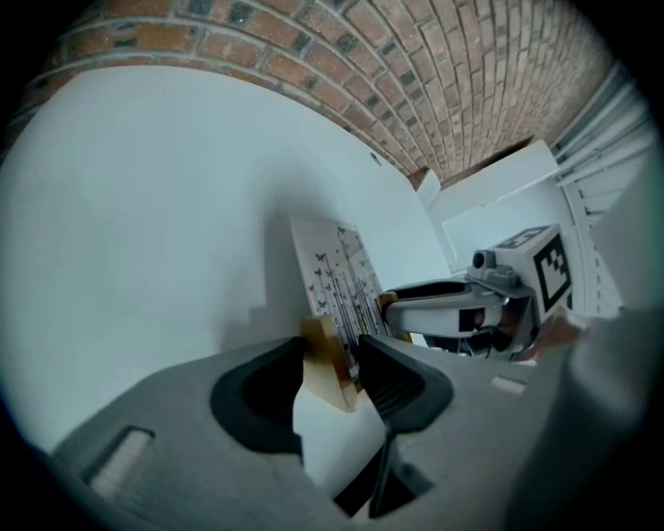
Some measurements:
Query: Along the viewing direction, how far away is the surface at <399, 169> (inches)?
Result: 28.1 inches
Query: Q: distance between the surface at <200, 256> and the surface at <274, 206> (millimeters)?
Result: 79 millimeters
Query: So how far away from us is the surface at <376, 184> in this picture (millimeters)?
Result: 359 millimeters
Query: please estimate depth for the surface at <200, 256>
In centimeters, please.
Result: 8.6 centimeters
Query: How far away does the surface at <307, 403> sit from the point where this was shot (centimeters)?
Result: 9.8 centimeters
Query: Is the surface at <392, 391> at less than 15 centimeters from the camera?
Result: yes
